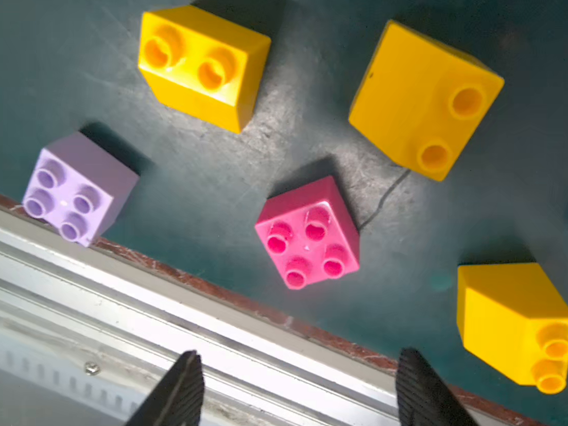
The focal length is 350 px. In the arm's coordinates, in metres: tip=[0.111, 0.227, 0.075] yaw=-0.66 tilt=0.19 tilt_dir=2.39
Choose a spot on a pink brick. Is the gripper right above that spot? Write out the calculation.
Pink brick: at (305, 227)
Going straight down, the gripper lands at: (314, 258)
Offset right in the picture ≈ -0.003 m
Offset up in the picture ≈ 0.014 m
Picture right, in the arm's axes = (cos(yaw), sin(yaw)) = (cos(-0.66), sin(-0.66)) = (0.790, -0.613)
Picture up, in the arm's axes = (-sin(yaw), cos(yaw)) = (0.613, 0.790)
Move = offset right × picture right + offset up × picture up = -0.003 × (0.790, -0.613) + 0.014 × (0.613, 0.790) = (0.006, 0.013) m
New position = tip + move = (0.111, 0.227) + (0.006, 0.013) = (0.117, 0.240) m
Distance to move = √(0.006² + 0.013²) = 0.014 m
Lined up (within 0.02 m)? 0.014 < 0.02, so yes
